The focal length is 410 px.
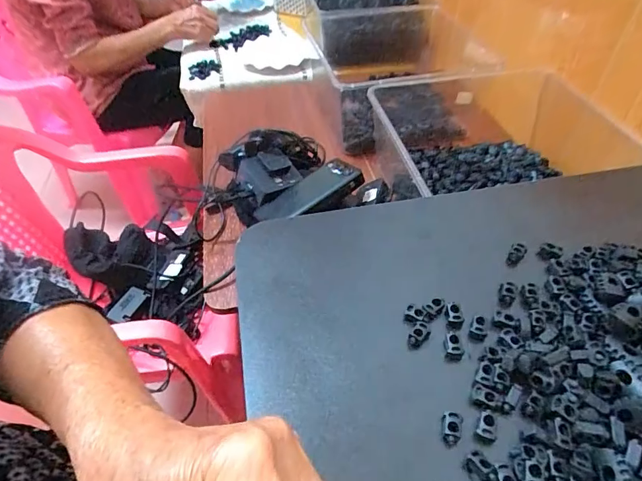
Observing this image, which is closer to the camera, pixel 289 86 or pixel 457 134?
pixel 457 134

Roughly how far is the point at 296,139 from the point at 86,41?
2.452 feet

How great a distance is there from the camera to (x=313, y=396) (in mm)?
242

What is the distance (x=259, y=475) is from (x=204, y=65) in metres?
1.16

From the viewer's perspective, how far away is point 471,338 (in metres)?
0.26

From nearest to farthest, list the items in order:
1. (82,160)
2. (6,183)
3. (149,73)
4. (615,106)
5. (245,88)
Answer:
(615,106) → (6,183) → (82,160) → (245,88) → (149,73)

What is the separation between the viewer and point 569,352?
0.782 feet

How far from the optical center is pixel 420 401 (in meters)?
0.24

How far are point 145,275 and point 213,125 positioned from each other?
0.50m

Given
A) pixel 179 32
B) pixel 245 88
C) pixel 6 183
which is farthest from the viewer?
pixel 179 32

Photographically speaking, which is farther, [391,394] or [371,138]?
[371,138]

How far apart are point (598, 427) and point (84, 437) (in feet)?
0.80

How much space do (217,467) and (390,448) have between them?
118mm

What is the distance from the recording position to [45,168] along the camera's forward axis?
1.44 m

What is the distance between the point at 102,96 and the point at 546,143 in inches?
44.98

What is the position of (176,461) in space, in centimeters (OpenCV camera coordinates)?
(-5.1, 7.8, 14.7)

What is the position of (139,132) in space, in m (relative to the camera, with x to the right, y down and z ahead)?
(-0.555, -0.331, 1.265)

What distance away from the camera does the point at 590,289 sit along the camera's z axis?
10.91 inches

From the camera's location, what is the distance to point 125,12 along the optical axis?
1.18m

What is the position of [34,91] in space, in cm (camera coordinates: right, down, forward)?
(-80.4, -41.8, 115.7)

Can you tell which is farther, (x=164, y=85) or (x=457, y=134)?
(x=164, y=85)

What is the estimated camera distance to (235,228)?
2.144 feet

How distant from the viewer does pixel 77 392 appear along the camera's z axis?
0.19 metres
